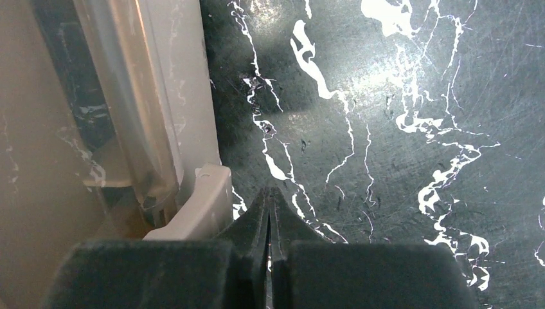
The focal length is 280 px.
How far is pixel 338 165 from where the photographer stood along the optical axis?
21.4cm

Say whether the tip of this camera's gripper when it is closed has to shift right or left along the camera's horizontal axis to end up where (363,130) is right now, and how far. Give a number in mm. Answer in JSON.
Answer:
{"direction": "right", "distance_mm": 72}

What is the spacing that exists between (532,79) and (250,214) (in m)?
0.199

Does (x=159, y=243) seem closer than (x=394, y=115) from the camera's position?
Yes

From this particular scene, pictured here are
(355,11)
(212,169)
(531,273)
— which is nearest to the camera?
(212,169)

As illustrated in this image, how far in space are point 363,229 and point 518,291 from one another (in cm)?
17.7

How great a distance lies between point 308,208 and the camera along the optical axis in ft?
0.774

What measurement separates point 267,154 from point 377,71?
95 mm

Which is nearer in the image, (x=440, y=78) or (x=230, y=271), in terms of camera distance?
(x=230, y=271)

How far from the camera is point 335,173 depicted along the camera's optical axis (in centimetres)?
21.7

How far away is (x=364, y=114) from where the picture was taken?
0.630 ft

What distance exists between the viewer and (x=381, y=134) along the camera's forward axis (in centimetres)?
19.9

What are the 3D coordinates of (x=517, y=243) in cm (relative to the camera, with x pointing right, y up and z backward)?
(21.3, -7.5, -24.0)

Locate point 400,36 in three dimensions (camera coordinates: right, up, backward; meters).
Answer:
(0.077, 0.073, -0.166)

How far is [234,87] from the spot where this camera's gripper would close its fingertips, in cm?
7.8

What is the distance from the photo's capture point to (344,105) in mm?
190

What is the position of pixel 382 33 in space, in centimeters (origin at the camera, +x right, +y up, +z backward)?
(6.6, 7.4, -16.6)

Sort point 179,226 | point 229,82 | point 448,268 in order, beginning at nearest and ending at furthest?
1. point 448,268
2. point 179,226
3. point 229,82

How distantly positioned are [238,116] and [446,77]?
139 mm

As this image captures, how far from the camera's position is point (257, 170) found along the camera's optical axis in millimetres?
221

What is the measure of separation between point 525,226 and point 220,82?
27.3cm

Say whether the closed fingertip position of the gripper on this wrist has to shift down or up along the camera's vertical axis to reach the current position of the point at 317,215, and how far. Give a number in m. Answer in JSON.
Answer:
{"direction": "down", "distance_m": 0.032}

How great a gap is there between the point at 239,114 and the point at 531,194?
23.3cm

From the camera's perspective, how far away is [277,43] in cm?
17.3

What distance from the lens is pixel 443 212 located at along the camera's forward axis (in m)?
0.229

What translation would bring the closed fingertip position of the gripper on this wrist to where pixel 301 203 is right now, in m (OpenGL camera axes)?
(0.032, -0.021, -0.085)

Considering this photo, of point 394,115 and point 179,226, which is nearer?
point 179,226
